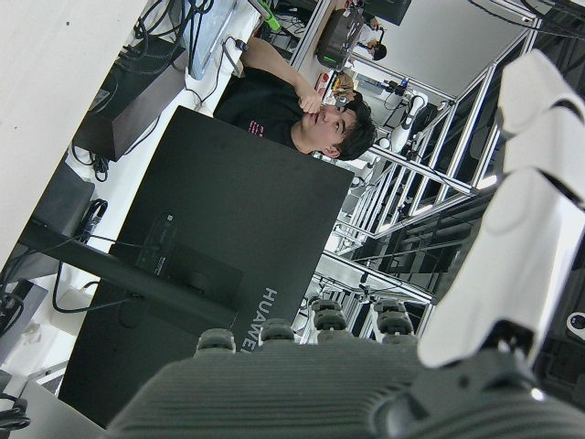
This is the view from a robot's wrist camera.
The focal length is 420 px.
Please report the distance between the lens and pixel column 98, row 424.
69.2 centimetres
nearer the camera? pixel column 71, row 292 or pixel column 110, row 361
pixel column 110, row 361
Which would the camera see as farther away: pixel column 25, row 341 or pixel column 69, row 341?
pixel column 69, row 341
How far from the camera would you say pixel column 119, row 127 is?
60.1 centimetres
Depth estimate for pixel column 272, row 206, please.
65.6 centimetres
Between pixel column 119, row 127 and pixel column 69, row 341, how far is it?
57.3 centimetres
